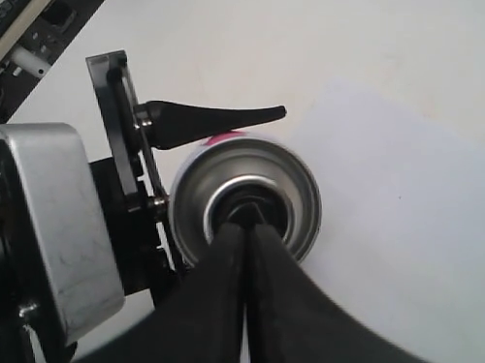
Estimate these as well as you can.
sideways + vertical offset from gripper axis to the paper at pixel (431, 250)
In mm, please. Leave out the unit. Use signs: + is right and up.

111, -77

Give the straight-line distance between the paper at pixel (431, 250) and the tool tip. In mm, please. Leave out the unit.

194

